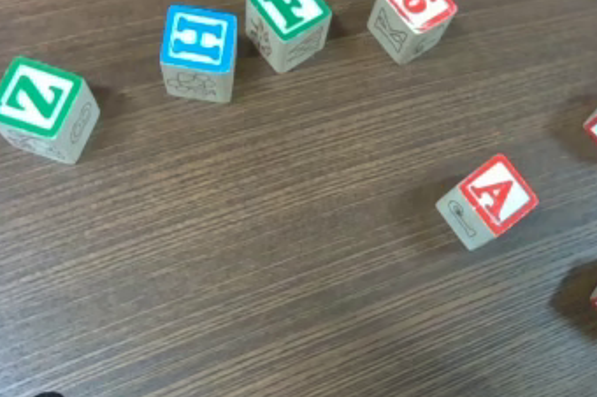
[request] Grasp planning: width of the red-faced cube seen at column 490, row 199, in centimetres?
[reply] Approx. 4.0 centimetres
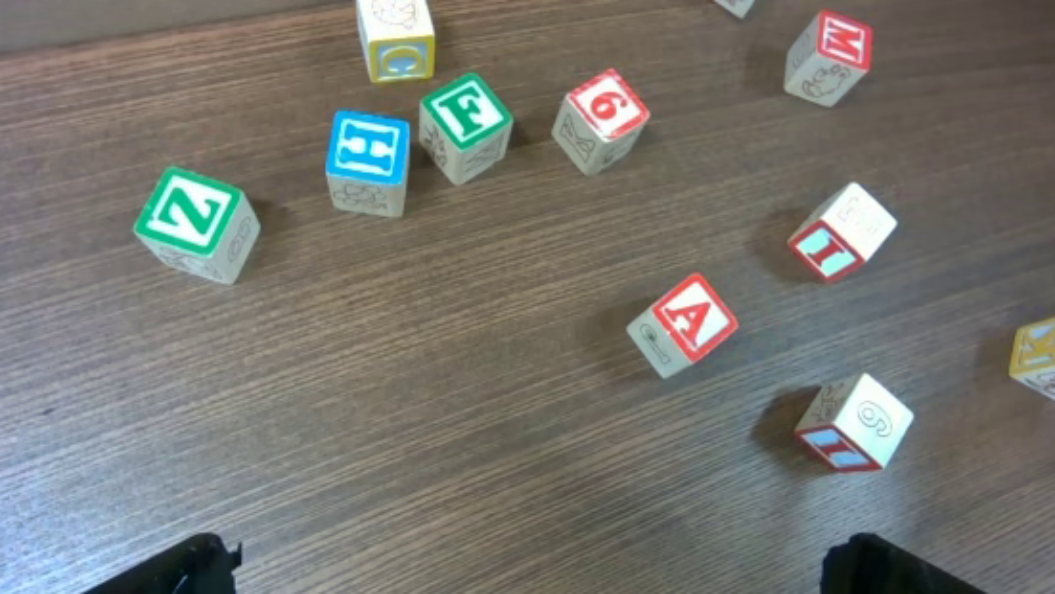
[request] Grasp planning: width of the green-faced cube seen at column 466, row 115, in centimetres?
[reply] Approx. 3.8 centimetres
